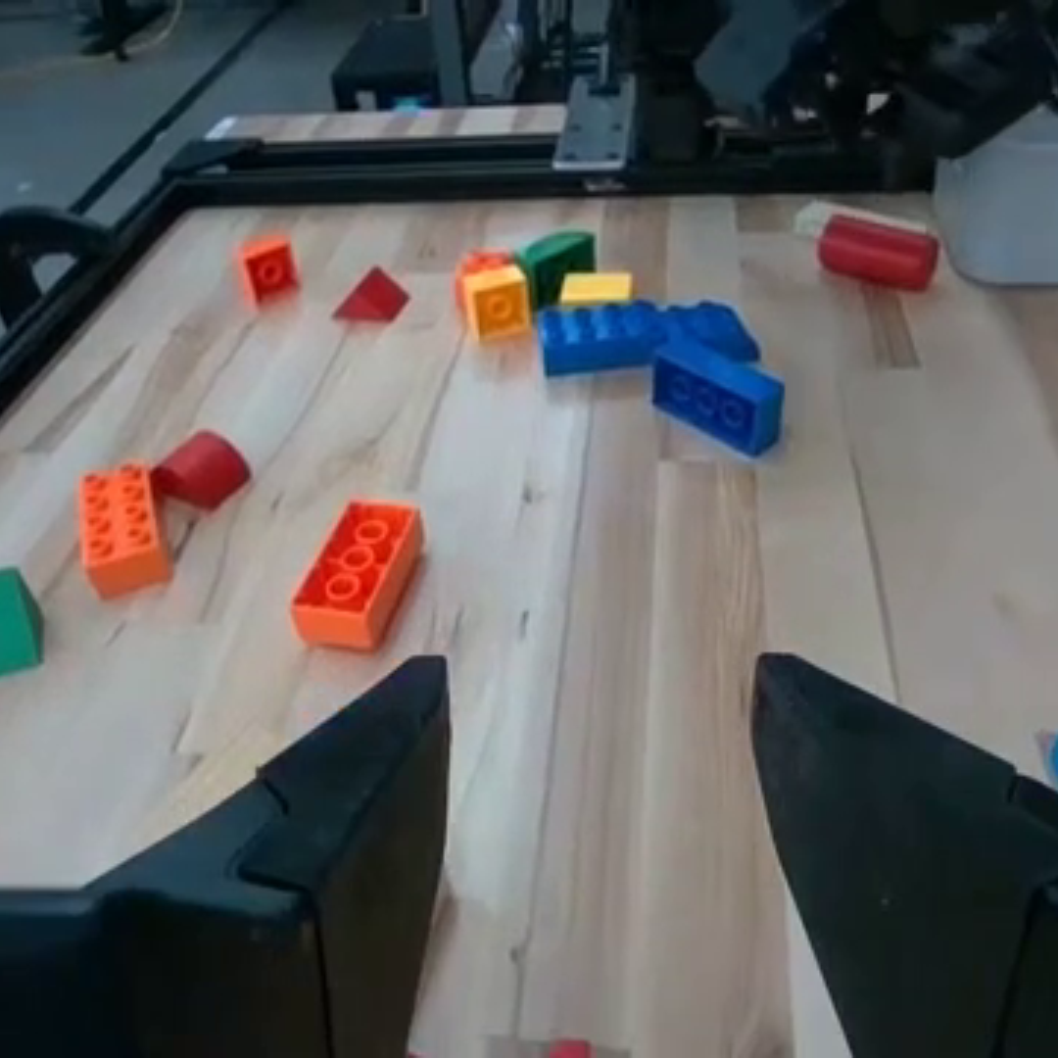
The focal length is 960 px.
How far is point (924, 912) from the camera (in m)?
0.070
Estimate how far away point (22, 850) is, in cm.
32.0
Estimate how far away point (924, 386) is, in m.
0.473
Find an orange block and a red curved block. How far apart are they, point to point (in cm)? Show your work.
Orange block: pixel (357, 583), depth ≈ 37.0 cm
Red curved block: pixel (198, 474), depth ≈ 44.2 cm
Gap across the image ≈ 9.8 cm
Depth gap = 44.2 − 37.0 = 7.2 cm
Distance = √(gap across the image² + depth gap²) = √(9.8² + 7.2²) = 12.2 cm
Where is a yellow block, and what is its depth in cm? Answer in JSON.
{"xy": [592, 289], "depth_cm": 52.9}
